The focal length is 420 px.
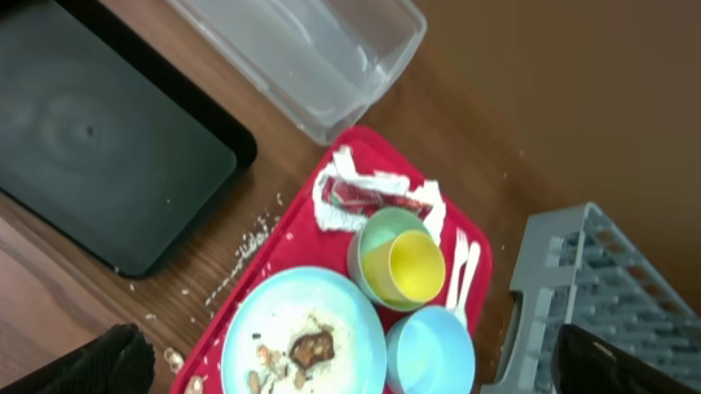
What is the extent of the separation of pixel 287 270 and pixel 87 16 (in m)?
0.32

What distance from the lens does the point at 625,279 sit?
71.9cm

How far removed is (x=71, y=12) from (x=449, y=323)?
525 mm

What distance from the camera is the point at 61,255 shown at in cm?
35.5

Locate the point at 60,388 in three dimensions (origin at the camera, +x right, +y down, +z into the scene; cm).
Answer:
(-4.7, 3.1, 6.8)

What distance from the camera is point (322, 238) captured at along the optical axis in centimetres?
49.1

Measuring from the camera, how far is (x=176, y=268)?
400 mm

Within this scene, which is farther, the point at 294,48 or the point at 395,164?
the point at 395,164

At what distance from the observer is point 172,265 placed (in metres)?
0.40

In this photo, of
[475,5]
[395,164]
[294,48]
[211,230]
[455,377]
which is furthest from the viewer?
[475,5]

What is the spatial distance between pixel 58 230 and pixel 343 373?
302 millimetres

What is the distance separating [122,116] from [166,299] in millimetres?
183

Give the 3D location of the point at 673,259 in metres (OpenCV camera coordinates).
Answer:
(0.627, 0.121, 0.802)

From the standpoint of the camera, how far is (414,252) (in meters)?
0.46

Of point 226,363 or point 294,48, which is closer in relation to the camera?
point 226,363

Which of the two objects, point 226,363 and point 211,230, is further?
point 211,230

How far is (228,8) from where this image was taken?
501 mm

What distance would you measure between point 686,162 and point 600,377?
2.500 ft

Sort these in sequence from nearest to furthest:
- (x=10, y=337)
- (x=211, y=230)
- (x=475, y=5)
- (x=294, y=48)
(x=10, y=337) → (x=211, y=230) → (x=294, y=48) → (x=475, y=5)

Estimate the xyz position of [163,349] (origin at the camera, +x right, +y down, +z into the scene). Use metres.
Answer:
(-0.168, 0.137, 0.375)

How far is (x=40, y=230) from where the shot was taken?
1.155 ft

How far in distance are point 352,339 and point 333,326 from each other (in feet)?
0.09

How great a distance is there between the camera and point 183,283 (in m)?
0.40
